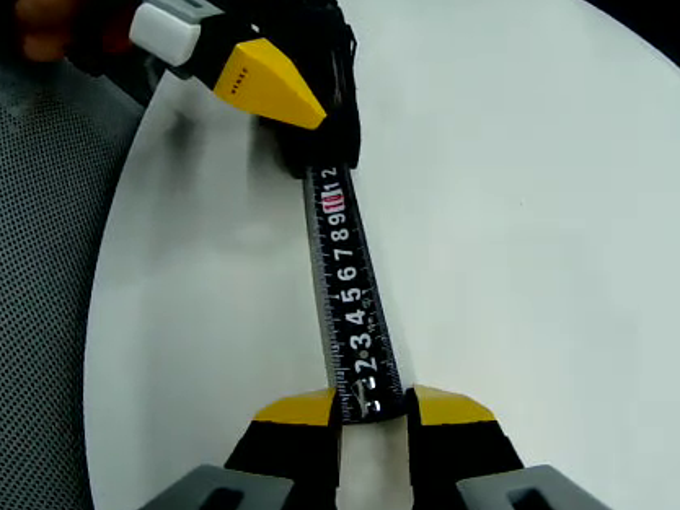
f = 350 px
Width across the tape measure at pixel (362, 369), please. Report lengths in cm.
2.4 centimetres
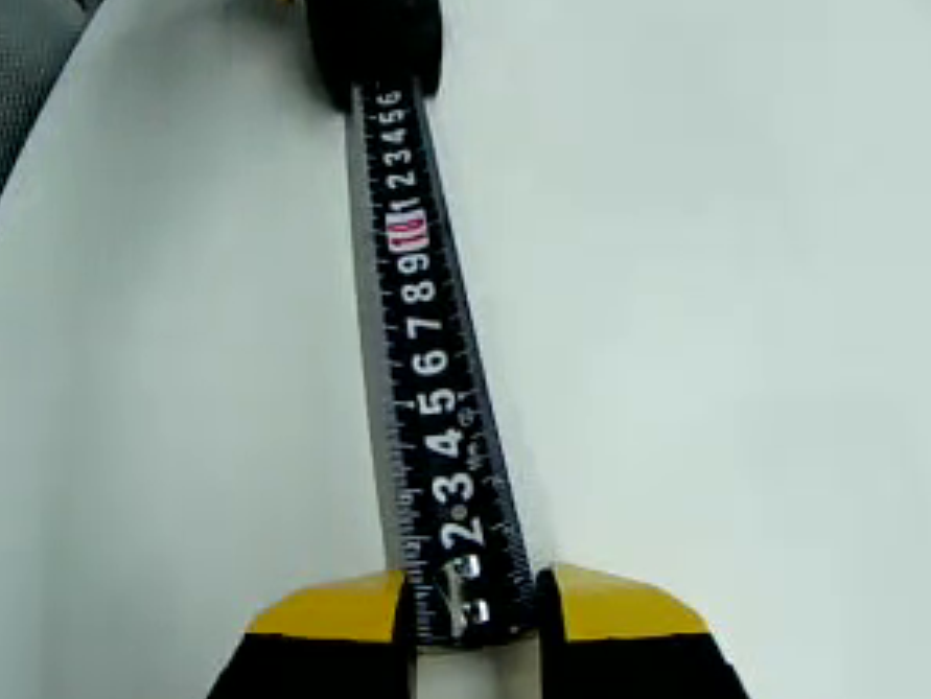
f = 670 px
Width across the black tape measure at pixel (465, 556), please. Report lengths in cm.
2.3 centimetres
